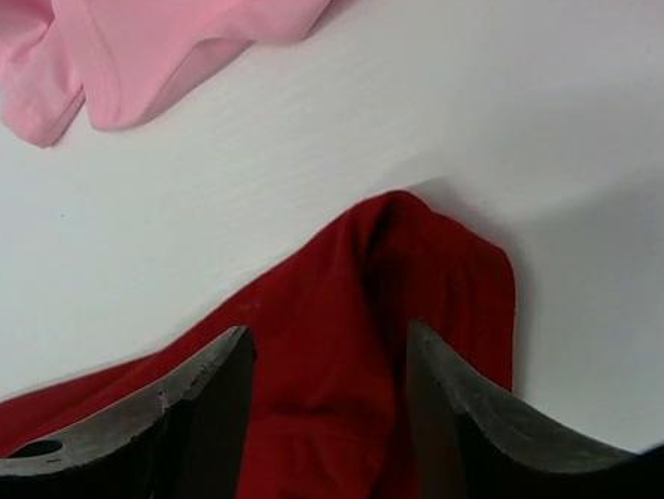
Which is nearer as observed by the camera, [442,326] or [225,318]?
[442,326]

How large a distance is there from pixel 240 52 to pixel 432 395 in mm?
201

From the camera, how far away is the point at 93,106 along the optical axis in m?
0.292

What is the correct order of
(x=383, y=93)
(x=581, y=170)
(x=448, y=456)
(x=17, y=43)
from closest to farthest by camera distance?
(x=448, y=456) → (x=581, y=170) → (x=383, y=93) → (x=17, y=43)

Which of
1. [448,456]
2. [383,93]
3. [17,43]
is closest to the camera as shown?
[448,456]

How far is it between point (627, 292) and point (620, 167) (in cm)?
4.3

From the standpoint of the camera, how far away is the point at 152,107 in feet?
0.911

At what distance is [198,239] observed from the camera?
28.5 cm

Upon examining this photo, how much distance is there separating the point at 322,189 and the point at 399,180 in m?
0.035

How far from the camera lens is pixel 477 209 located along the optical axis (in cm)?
22.2

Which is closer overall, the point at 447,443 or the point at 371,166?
the point at 447,443

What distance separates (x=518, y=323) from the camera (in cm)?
21.9

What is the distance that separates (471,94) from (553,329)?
0.303 feet

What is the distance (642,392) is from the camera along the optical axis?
201mm

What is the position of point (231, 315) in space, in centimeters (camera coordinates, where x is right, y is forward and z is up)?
(-4.4, 25.9, -2.9)

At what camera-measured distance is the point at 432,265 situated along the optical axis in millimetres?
224

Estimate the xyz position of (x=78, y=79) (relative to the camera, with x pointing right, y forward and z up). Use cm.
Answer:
(-12.8, 30.0, 8.5)

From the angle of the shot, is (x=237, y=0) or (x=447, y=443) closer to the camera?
(x=447, y=443)

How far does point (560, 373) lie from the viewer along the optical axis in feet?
0.701

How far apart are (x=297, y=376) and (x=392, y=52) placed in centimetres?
13.9

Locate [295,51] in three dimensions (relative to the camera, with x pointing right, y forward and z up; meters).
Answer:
(-0.015, 0.250, 0.084)

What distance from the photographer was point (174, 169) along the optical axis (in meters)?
0.287

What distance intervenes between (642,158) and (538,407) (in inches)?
3.84
